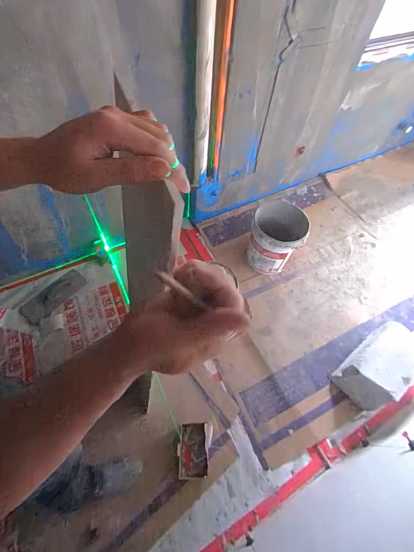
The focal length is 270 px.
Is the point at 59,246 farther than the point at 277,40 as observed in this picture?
Yes

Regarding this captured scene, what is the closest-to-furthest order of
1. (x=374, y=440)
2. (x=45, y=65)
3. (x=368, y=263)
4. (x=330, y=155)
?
(x=45, y=65), (x=374, y=440), (x=368, y=263), (x=330, y=155)

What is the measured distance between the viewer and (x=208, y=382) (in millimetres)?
1498

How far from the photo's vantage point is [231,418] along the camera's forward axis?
141.9cm

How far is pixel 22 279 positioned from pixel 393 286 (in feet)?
7.799

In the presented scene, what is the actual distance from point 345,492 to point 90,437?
109.7cm

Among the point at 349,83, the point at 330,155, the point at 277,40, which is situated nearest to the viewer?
the point at 277,40

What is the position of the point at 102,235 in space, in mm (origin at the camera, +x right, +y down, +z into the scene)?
(-688, -287, 1754)

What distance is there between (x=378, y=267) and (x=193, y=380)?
4.727 feet

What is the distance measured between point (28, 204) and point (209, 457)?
154.3 cm

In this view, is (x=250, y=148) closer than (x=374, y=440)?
No

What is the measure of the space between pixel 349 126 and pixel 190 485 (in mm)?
2405

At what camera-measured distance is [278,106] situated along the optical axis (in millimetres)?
1387

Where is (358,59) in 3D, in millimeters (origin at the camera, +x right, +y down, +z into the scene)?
(836, -1210, 1356)

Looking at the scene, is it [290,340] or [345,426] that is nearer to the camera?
[345,426]

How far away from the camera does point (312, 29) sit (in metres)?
1.103

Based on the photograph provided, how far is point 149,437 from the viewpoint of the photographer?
1354 millimetres

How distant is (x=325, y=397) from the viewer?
1.463 meters

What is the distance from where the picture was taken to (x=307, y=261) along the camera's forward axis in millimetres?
1792

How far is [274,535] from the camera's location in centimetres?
114.0

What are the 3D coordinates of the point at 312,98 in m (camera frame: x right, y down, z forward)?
(0.621, -1.064, 1.481)

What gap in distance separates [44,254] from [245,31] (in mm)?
1589

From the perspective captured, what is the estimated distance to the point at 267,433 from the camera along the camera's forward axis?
139.3cm
